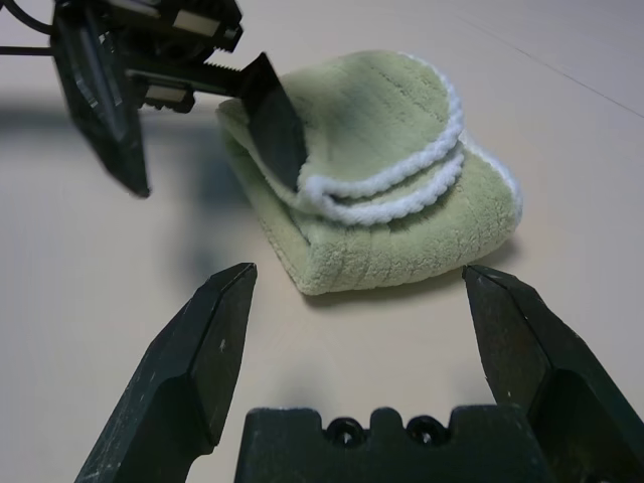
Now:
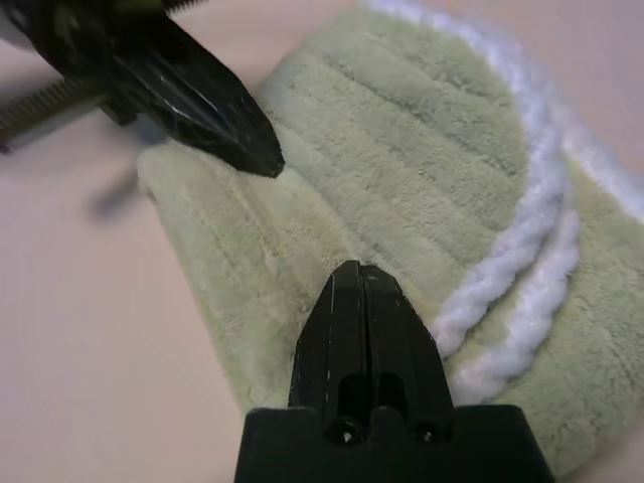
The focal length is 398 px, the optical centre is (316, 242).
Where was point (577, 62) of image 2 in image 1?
[487, 113]
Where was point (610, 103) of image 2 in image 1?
[502, 134]
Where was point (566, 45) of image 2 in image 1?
[483, 105]
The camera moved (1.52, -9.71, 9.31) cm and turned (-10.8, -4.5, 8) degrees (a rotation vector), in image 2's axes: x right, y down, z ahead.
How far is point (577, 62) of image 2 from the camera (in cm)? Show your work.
Same point in image 1: (487, 113)
Lens distortion: small
With the camera's turn undone = (487, 113) rotated by (10.8, 4.5, -8) degrees = (515, -12)
Parallax in y = -12 − 62 = -74 px
Pixels from centre = -12 − 242 = -254 px
Depth = (focal length × move down − pixels from centre × move ahead) ÷ parallax = (398 × (-9.71) − (-254) × 9.31) ÷ (-74) = (-3864.58 − (-2364.74)) ÷ (-74) = -1499.84 ÷ (-74) = 20.3 cm
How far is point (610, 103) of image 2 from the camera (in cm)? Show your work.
Same point in image 1: (502, 134)
Lens distortion: small
With the camera's turn undone = (502, 134) rotated by (10.8, 4.5, -8) degrees = (534, 10)
Parallax in y = 10 − 103 = -93 px
Pixels from centre = 10 − 242 = -232 px
Depth = (focal length × move down − pixels from centre × move ahead) ÷ parallax = (398 × (-9.71) − (-232) × 9.31) ÷ (-93) = (-3864.58 − (-2159.92)) ÷ (-93) = -1704.66 ÷ (-93) = 18.3 cm
